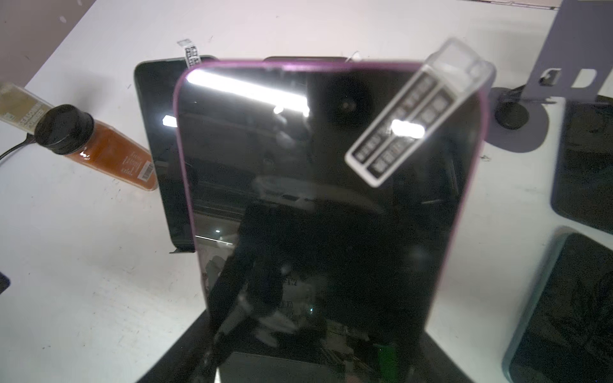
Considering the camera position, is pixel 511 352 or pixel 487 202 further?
pixel 487 202

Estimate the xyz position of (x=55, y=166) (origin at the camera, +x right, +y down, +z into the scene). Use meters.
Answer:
(-0.364, -0.029, 0.313)

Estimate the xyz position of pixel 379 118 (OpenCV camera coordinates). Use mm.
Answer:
(16, -14, 46)

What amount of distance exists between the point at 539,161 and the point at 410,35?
22.4 cm

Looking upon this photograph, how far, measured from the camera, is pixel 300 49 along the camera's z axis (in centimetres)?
33.1

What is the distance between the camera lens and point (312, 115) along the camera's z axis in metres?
0.049

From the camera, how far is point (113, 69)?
0.365m

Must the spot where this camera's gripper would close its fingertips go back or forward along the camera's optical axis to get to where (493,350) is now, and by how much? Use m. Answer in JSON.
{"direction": "forward", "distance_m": 0.098}

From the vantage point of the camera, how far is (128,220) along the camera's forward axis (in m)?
0.273

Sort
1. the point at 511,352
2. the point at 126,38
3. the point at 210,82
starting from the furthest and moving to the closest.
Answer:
the point at 126,38 > the point at 511,352 > the point at 210,82

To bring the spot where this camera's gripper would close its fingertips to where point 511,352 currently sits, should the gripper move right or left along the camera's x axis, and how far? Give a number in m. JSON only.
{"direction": "right", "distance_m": 0.180}

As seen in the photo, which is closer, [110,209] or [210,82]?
[210,82]

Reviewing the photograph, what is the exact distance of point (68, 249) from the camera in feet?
0.885

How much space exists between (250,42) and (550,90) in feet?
1.229

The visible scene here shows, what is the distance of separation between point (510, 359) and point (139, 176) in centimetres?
40.9

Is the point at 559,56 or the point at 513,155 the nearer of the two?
the point at 559,56

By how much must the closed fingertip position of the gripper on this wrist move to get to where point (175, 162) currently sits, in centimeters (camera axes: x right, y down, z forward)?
(-10.6, -7.0, 8.3)

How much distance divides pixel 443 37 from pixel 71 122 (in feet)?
1.466

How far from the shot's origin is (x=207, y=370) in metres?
0.068

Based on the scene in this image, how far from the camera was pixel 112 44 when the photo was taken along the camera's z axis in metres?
0.386

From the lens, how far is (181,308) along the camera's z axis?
23.3cm

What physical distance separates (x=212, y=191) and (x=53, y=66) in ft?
1.881

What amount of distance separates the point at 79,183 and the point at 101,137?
6.00 inches

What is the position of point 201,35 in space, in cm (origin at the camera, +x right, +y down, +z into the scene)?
(-17.8, -24.4, 36.7)

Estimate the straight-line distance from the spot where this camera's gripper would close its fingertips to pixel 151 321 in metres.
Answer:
0.232

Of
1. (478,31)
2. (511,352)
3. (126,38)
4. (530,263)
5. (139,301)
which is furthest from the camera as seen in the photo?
(126,38)

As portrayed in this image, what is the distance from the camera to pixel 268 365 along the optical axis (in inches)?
2.87
